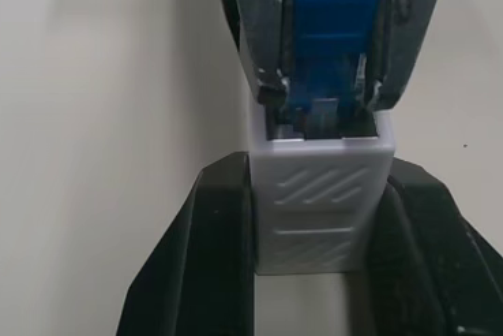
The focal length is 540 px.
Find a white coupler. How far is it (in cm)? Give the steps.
Location: (321, 227)
Edges: (252, 191), (382, 191)
Size in the image = 382 − 252 = 130 px
True size ≈ 1.9 cm
Distance from the camera = focal length × true size ÷ size in the image = 540 × 1.9 ÷ 130 = 7.9 cm
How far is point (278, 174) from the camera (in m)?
0.076
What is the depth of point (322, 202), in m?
0.081
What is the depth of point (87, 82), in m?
0.130
